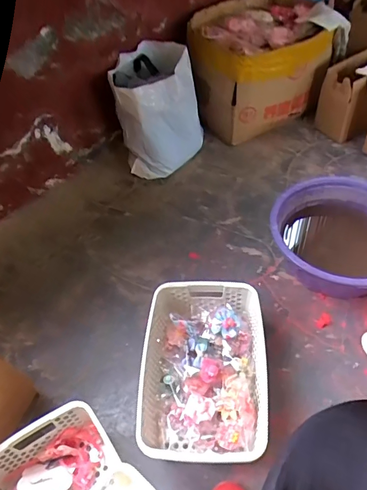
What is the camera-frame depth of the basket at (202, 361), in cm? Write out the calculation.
Opposite edges: (203, 281), (203, 463)
Physical size parallel to the image plane ≈ 31.7 cm
Size in pixels = 463 - 281 = 182 px
Focal length ≈ 390 px
Distance = focal length × physical size / size in pixels = 390 × 31.7 / 182 = 67.9 cm
